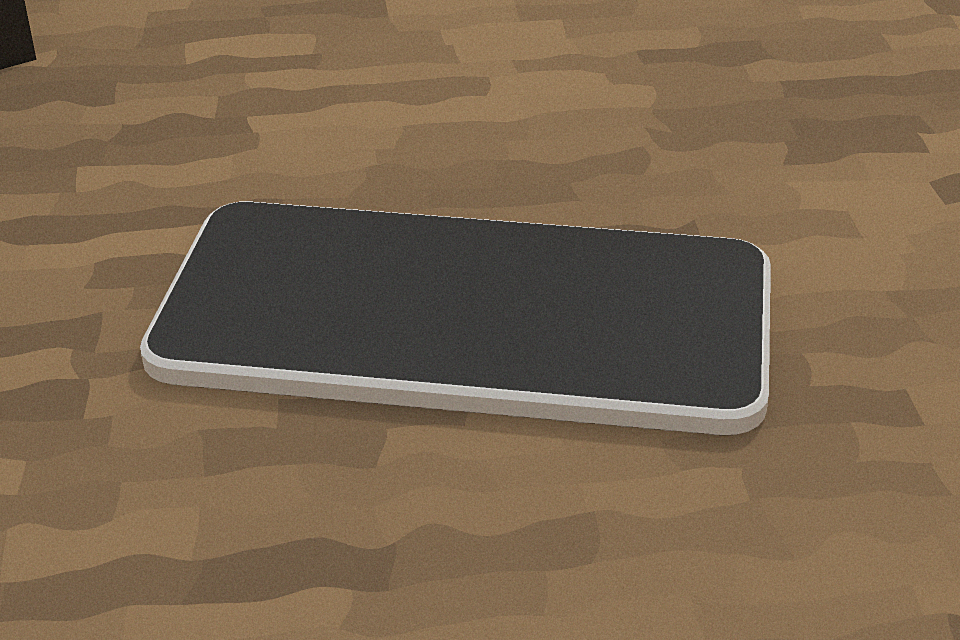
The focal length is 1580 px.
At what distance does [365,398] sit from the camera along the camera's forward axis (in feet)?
1.294

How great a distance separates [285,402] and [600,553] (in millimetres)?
93

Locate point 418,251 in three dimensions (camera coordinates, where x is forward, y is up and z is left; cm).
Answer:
(43.6, 1.9, 1.7)

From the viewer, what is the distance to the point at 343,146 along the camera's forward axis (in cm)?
49.7

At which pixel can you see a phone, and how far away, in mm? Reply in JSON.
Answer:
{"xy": [471, 317], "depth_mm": 412}

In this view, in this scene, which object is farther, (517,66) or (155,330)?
(517,66)

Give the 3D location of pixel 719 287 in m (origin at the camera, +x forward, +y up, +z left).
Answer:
(0.421, 0.009, -0.064)

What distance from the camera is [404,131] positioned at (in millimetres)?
504

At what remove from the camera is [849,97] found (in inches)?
20.39

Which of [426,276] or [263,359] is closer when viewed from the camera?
[263,359]

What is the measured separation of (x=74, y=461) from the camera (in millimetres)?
381

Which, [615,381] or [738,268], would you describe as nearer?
[615,381]

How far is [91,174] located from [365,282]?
113mm

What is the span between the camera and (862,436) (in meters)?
0.385

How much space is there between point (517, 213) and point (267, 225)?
0.074 m

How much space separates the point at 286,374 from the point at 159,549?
5.9cm

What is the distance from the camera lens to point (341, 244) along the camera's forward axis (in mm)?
439

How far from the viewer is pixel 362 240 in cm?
44.0
